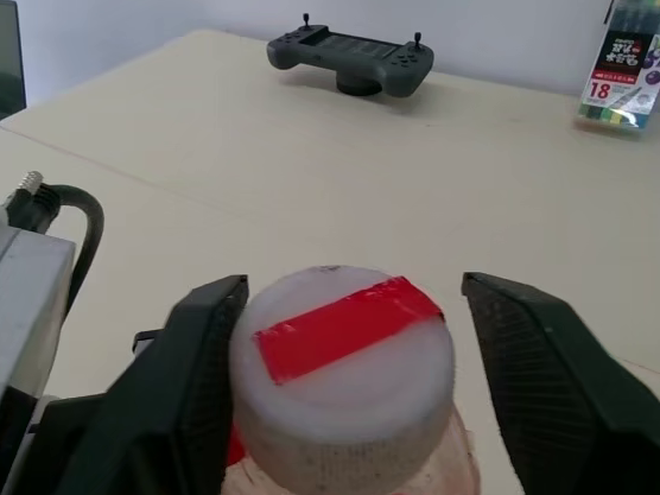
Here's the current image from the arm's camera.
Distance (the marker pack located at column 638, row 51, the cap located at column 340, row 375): 547 mm
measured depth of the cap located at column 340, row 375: 75 mm
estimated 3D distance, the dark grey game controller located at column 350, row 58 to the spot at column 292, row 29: 236 mm
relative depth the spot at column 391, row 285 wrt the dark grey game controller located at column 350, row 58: -463 mm
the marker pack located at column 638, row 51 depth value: 473 mm
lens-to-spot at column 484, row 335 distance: 89 mm
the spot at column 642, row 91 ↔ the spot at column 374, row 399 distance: 539 mm
